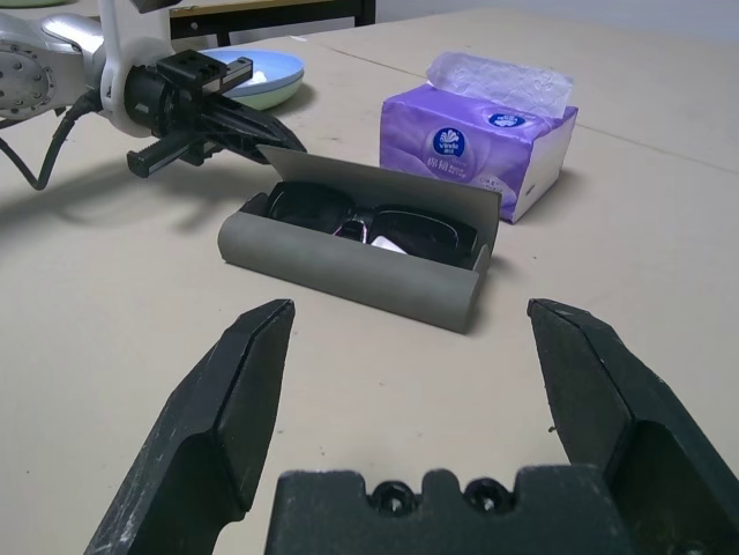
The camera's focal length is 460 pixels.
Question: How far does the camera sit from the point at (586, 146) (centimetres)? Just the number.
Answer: 46.4

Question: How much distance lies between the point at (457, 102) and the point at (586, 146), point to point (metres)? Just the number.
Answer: 0.198

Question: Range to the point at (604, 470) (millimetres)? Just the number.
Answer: 83

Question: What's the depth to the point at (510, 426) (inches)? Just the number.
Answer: 8.0

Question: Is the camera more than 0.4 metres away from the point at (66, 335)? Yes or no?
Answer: No

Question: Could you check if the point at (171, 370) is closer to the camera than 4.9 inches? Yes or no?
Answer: No

